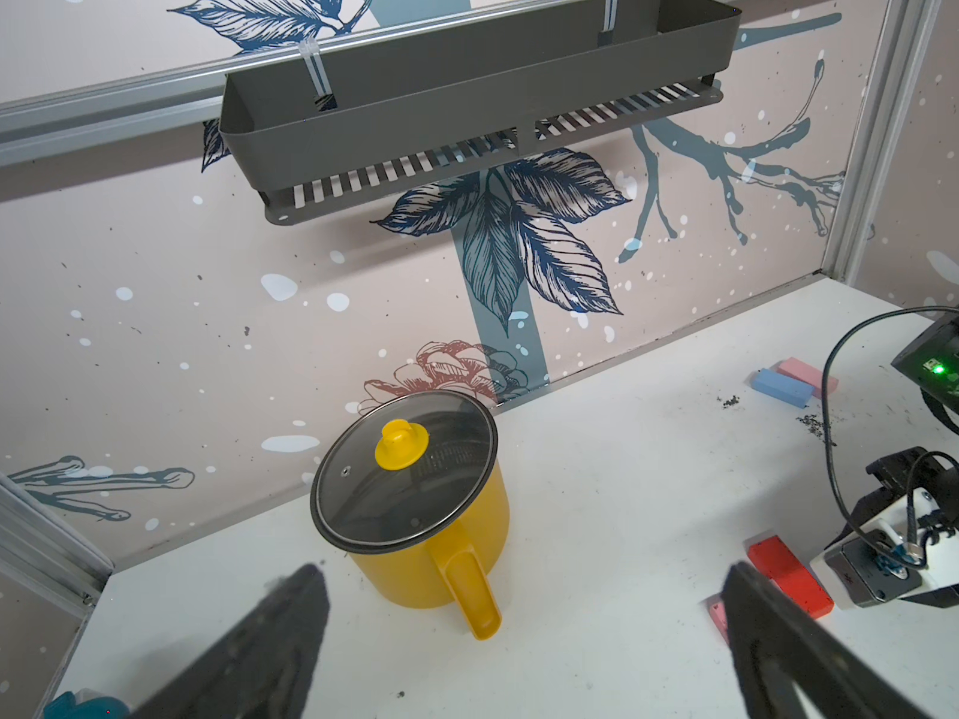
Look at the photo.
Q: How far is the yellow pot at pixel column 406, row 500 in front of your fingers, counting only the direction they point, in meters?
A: Something like 0.182 m.
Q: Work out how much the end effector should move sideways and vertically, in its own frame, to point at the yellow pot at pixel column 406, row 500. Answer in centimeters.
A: It's 9.4 cm left and 16.4 cm down.
